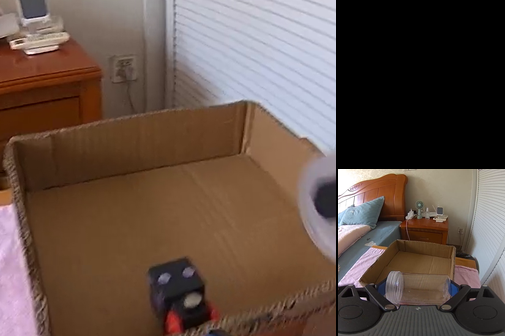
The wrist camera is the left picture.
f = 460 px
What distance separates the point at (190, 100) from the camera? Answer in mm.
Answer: 1330 mm.
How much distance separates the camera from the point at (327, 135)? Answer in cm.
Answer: 83.3 cm.
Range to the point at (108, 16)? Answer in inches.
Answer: 50.9 in.
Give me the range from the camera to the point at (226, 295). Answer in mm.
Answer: 322 mm.
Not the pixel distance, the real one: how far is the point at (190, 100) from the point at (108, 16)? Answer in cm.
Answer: 34.0 cm.
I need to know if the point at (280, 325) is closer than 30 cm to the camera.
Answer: Yes.
